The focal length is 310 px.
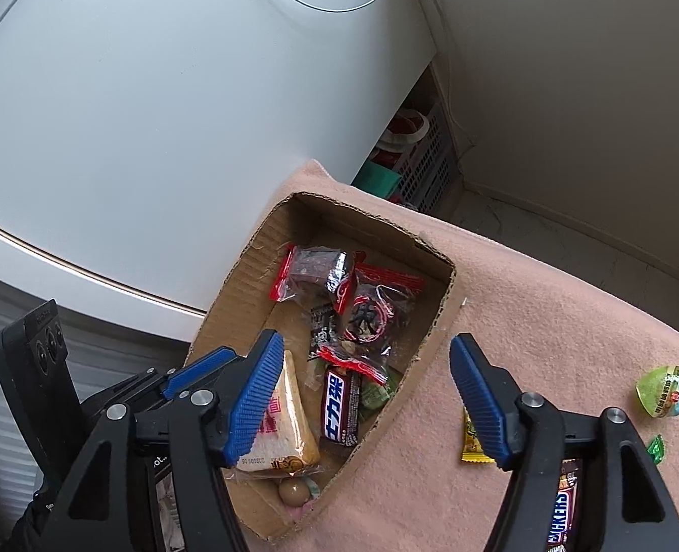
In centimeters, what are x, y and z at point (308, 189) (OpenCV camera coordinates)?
(-3.6, -9.7, 34.4)

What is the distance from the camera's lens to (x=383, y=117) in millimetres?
469

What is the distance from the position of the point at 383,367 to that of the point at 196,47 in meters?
0.331

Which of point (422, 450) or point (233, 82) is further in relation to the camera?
point (233, 82)

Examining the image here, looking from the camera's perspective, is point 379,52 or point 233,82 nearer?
point 233,82

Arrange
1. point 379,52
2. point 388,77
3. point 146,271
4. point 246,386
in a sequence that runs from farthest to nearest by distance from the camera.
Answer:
point 388,77
point 379,52
point 146,271
point 246,386

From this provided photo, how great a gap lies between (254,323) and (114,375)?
34.8cm

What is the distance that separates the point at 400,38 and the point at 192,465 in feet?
1.878

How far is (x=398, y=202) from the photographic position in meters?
0.672

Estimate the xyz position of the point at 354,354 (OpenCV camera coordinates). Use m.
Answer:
(0.010, 0.058, 0.225)

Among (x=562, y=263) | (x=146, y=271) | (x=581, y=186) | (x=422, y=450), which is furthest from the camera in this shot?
(x=562, y=263)

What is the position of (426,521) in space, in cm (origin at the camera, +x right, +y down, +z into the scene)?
(6.3, 19.6, 18.2)

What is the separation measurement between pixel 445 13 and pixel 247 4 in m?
0.369

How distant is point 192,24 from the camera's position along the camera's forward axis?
0.197 metres

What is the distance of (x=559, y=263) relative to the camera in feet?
2.531

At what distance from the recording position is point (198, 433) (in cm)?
6.3

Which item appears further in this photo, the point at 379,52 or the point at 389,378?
the point at 379,52

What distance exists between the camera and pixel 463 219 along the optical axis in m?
0.950

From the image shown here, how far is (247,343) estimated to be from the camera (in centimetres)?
30.1

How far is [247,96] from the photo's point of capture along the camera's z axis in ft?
0.940

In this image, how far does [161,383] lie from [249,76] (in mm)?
302

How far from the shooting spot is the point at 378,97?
43.9 cm

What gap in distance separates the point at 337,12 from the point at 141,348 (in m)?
0.585
